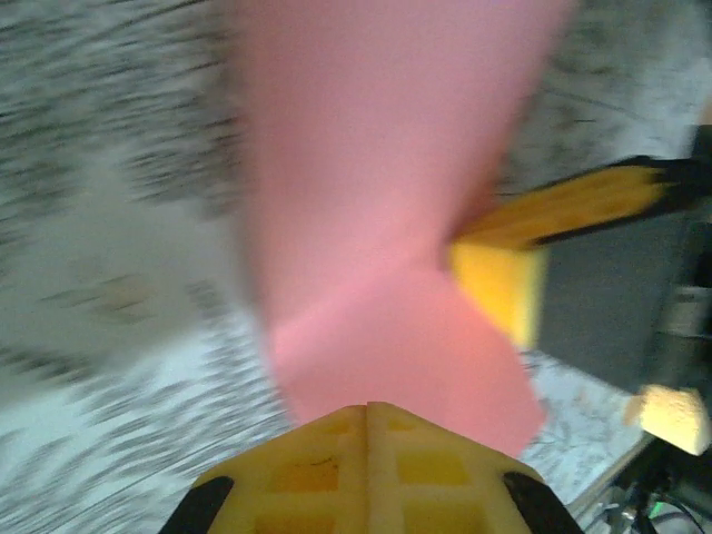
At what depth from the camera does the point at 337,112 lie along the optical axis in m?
0.113

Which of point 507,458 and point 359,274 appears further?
point 359,274

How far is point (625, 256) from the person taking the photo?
0.110 metres

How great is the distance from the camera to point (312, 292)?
0.410ft

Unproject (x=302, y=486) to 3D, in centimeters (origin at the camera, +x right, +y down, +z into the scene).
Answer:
(-1.0, 3.6, 7.1)

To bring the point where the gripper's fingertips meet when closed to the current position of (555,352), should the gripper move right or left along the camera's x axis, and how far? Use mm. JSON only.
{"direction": "right", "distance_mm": 57}

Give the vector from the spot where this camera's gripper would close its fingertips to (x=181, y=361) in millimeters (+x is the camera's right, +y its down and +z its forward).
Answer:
(-46, -11, 14)

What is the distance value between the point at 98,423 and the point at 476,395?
5.80 inches

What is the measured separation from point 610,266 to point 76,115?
0.415 feet

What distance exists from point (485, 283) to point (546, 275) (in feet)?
0.072

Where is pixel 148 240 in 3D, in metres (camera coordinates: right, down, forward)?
(-0.047, -0.006, 0.095)

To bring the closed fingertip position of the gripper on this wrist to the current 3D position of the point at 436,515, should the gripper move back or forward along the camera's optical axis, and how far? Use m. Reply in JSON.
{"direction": "back", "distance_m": 0.035}

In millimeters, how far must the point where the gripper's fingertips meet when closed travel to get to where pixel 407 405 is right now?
76

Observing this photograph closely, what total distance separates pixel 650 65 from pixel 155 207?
0.723 feet

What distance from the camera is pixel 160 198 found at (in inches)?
3.71

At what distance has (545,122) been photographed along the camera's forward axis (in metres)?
0.164

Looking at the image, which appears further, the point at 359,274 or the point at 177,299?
the point at 359,274

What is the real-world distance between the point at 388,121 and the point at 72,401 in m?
0.105

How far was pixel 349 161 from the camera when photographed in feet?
0.391

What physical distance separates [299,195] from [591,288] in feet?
0.270

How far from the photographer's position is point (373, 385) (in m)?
0.151

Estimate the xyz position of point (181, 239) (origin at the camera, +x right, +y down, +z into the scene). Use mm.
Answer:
(-41, -6, 99)

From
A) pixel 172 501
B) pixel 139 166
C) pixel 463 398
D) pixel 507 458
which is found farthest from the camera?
pixel 463 398

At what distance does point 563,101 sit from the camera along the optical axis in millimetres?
167

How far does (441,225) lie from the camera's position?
147mm

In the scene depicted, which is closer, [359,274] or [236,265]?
[236,265]

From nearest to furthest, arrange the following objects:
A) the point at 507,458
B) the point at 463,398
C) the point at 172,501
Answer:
the point at 507,458, the point at 172,501, the point at 463,398
